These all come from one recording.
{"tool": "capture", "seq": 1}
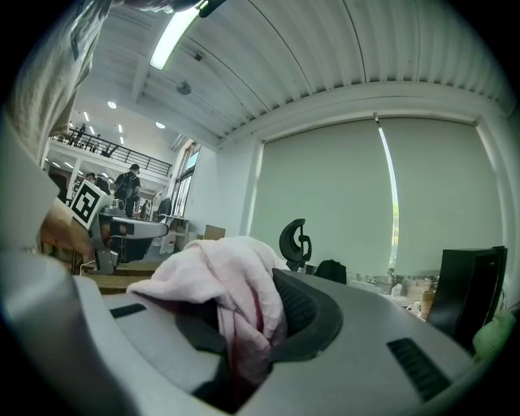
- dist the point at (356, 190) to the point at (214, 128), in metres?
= 2.81
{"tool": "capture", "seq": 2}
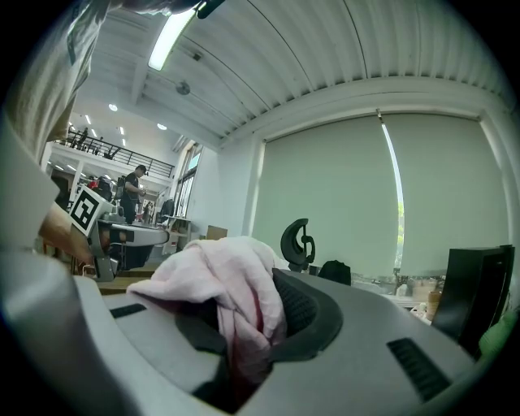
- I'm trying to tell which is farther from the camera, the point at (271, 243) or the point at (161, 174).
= point at (161, 174)
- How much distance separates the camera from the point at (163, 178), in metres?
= 5.98
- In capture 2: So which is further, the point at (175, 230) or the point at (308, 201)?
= point at (175, 230)
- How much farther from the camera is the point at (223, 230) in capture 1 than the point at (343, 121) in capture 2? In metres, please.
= 0.69
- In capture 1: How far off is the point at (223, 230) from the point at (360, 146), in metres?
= 2.26
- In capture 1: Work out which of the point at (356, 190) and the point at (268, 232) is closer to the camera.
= point at (356, 190)
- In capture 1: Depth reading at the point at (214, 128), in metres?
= 2.29
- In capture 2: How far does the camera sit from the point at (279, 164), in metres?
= 1.78
